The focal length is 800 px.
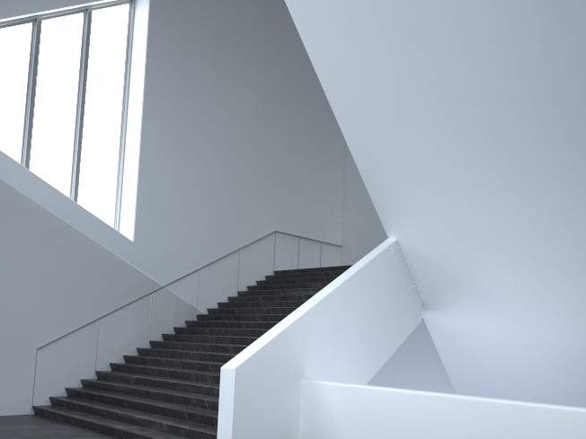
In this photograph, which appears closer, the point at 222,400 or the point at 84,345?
the point at 222,400

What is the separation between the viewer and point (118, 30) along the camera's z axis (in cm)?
1856

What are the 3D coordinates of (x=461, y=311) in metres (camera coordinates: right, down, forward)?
(3.33, 1.84, 15.81)

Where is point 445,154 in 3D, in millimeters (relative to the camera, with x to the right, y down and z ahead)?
(2312, -980, 12214)

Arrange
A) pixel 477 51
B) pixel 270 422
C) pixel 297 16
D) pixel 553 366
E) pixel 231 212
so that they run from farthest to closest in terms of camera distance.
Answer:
pixel 231 212
pixel 553 366
pixel 297 16
pixel 270 422
pixel 477 51

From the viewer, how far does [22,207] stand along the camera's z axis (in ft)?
50.7

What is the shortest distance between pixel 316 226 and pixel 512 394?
8479 mm

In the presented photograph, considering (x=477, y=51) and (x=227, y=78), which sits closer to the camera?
(x=477, y=51)

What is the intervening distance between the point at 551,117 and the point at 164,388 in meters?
8.27

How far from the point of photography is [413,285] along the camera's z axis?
1628cm

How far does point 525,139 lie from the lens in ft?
35.0

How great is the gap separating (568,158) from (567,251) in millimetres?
2035

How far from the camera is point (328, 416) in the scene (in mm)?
11158

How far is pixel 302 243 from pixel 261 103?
4.19 m

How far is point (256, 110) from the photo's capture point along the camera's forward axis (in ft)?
70.9

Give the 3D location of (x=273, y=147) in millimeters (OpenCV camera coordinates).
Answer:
(-540, -1988, 22154)

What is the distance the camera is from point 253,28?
21.7 meters

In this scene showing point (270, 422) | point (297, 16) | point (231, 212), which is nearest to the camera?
point (270, 422)

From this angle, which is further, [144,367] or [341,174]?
[341,174]

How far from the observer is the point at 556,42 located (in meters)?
9.08

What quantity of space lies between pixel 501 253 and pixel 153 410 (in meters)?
6.30

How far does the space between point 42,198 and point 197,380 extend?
4949 millimetres

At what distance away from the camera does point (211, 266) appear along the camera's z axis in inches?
779
